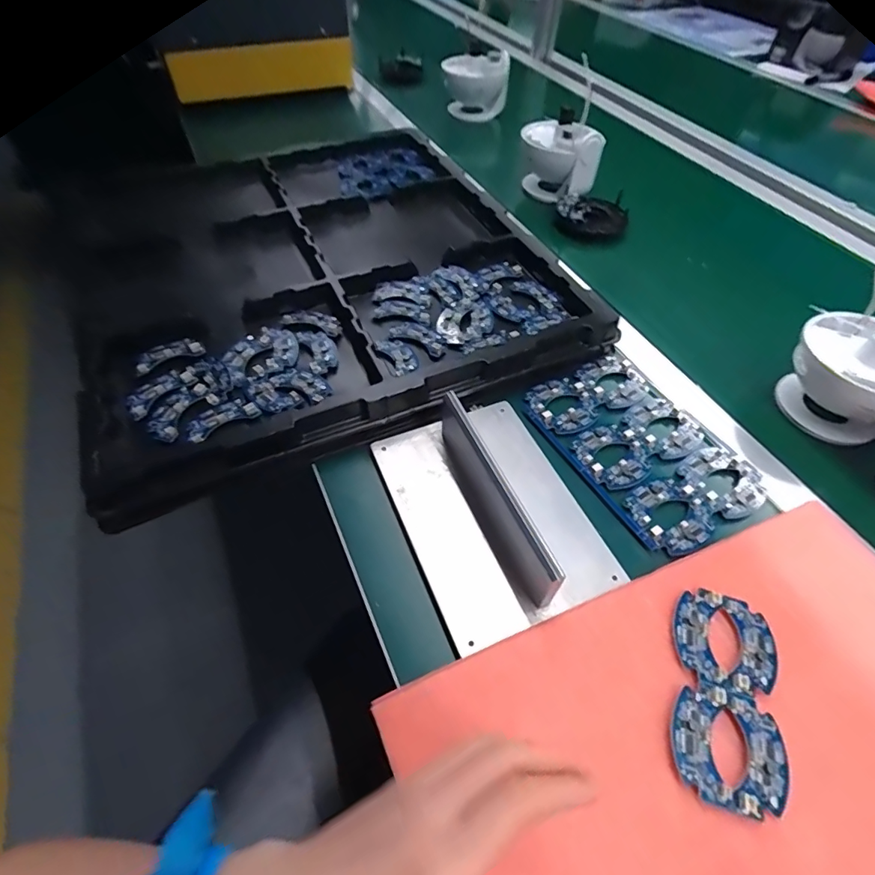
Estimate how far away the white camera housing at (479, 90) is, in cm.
96.4
